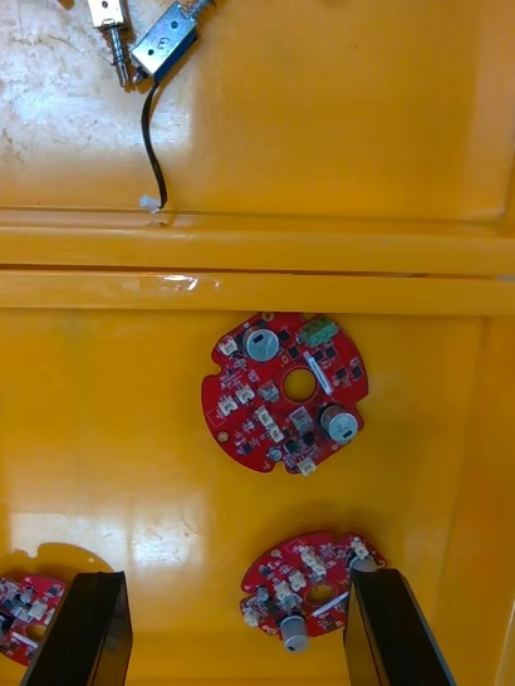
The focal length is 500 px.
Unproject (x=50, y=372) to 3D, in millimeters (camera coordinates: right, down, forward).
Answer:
(-113, 16, 265)

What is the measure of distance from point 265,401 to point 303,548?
0.095 metres

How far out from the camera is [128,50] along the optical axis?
0.226m

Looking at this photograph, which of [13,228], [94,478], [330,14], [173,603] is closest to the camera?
[13,228]

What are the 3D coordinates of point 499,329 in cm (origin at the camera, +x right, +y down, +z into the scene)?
(12.6, -0.7, 26.1)

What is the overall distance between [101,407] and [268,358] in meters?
0.099

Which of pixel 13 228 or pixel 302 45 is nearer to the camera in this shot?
pixel 13 228

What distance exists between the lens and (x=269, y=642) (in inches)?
12.75

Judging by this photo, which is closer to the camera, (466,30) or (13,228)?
(13,228)

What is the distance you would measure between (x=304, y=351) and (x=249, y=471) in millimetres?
81

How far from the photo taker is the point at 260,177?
0.807 feet

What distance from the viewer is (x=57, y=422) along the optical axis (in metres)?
0.273

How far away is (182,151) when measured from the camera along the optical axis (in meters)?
0.240

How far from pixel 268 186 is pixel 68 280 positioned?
0.111 metres

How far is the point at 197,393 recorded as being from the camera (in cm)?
27.2

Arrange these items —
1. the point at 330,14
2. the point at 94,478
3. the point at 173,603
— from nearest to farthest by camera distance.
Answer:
1. the point at 330,14
2. the point at 94,478
3. the point at 173,603

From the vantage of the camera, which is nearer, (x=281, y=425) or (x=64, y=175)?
(x=64, y=175)

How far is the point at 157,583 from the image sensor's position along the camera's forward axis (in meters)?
0.306

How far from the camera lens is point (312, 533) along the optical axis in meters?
0.289

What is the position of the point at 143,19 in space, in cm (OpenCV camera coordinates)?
(-5.2, -14.7, 22.4)

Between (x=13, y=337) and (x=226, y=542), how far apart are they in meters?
0.173

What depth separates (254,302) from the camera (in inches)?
7.76

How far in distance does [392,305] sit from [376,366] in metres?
0.080
